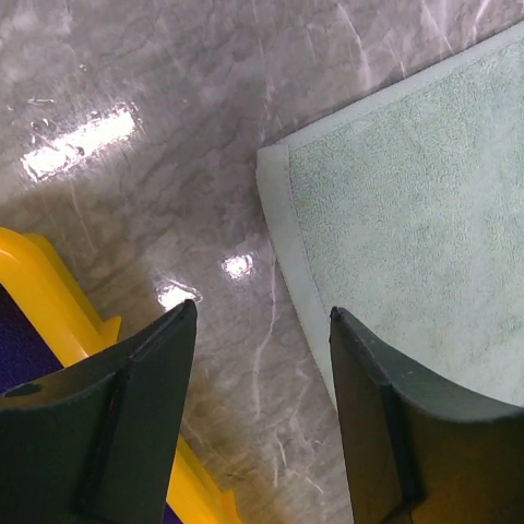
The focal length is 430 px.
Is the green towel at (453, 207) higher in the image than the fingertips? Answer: yes
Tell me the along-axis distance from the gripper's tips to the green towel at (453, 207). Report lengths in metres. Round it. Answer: 0.09 metres
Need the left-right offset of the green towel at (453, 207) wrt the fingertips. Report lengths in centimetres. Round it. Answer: right by 10 centimetres
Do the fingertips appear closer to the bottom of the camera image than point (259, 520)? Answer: no
